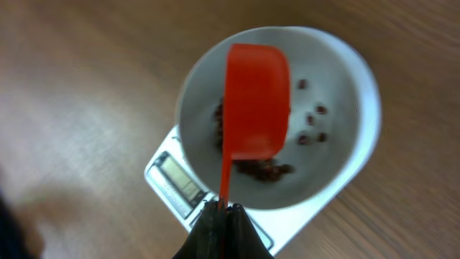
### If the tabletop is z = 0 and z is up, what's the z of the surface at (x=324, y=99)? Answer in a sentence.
Measured up from the tabletop, the surface at (x=324, y=99) is at 47 millimeters.

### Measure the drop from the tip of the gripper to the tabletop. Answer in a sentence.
To bring its tips level with the tabletop, the hand must descend 140 millimeters.

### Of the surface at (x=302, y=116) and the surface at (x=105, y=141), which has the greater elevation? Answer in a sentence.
Of the surface at (x=302, y=116) and the surface at (x=105, y=141), the surface at (x=302, y=116) is higher.

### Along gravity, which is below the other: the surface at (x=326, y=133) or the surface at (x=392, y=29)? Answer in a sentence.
The one that's lower is the surface at (x=392, y=29).

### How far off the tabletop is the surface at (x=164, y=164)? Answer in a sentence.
The surface at (x=164, y=164) is 18 millimeters above the tabletop.

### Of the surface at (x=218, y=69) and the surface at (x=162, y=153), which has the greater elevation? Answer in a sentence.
The one that's higher is the surface at (x=218, y=69).

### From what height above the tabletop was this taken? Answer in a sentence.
The camera is 233 millimeters above the tabletop.

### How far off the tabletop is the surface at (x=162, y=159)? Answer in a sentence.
Measured up from the tabletop, the surface at (x=162, y=159) is at 18 millimeters.

